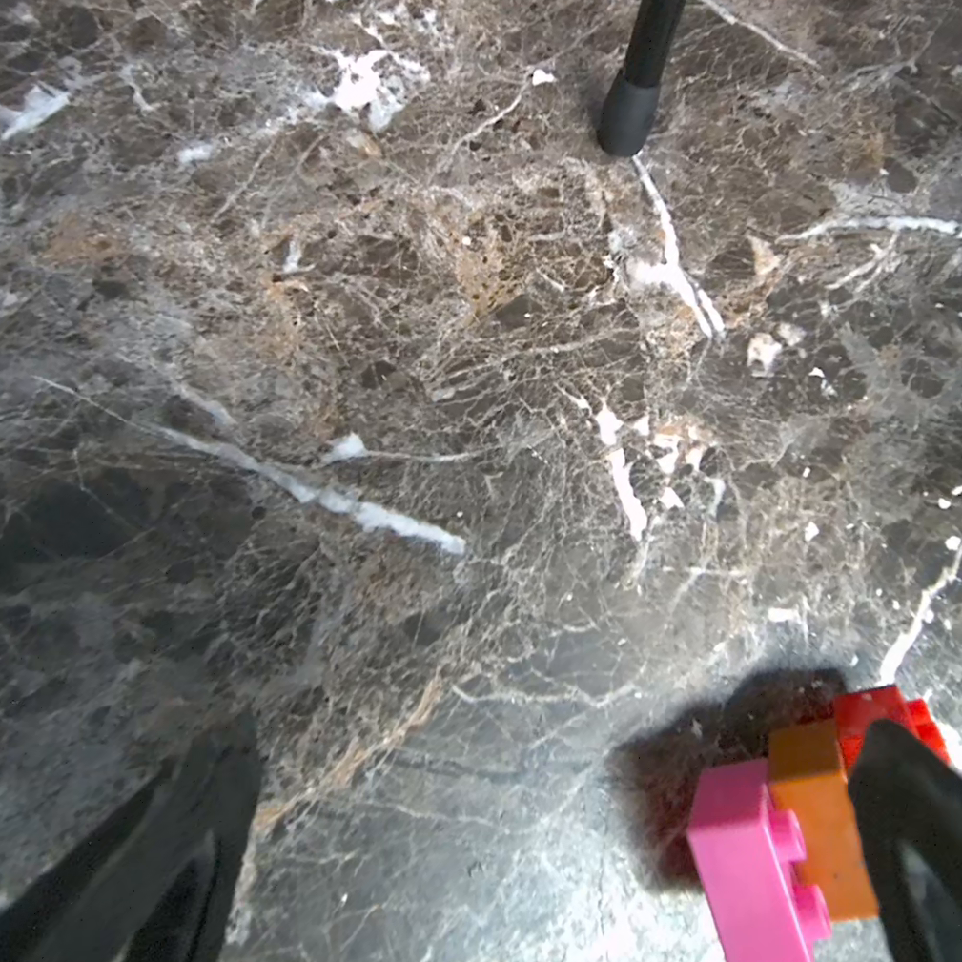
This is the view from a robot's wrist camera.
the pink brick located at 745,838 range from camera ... 149 millimetres
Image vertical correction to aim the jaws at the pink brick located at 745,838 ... Down
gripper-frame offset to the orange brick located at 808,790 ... 66 millimetres right, 67 millimetres down and 37 millimetres forward
